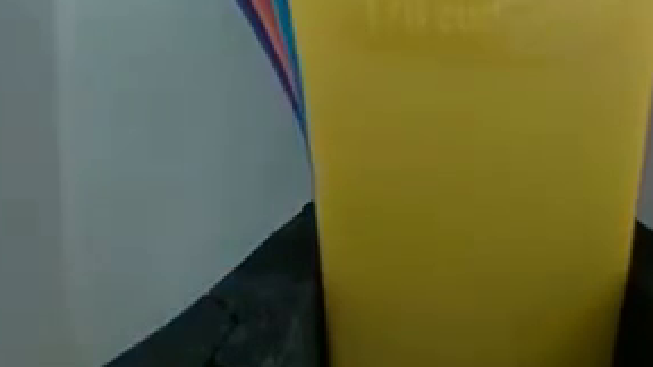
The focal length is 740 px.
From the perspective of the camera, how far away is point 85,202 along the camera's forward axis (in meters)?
0.148

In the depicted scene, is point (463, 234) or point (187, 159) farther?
point (187, 159)

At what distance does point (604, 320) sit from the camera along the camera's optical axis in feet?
0.260

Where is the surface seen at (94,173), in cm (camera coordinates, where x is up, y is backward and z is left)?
(0.2, -14.8, 4.5)

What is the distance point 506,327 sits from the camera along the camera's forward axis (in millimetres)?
77

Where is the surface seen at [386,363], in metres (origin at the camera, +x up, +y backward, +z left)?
(-0.019, -0.079, -0.006)

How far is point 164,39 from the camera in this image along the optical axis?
0.148 metres

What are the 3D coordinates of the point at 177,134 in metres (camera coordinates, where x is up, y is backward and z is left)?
(0.010, -0.146, 0.029)

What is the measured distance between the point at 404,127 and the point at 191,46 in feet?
0.291

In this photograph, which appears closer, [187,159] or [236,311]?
[236,311]

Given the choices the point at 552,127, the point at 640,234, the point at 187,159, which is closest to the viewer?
the point at 552,127

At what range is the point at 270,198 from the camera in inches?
5.68

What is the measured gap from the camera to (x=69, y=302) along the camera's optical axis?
0.149 meters

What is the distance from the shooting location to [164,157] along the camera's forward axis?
0.480 ft

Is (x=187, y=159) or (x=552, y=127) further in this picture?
(x=187, y=159)

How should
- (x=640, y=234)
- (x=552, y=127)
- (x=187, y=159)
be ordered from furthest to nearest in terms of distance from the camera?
(x=187, y=159)
(x=640, y=234)
(x=552, y=127)

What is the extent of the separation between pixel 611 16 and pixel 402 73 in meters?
0.020

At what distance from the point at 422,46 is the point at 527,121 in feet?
0.040

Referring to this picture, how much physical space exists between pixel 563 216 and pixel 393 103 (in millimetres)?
20

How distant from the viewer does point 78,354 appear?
0.487 feet

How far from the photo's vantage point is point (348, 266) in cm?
7.6
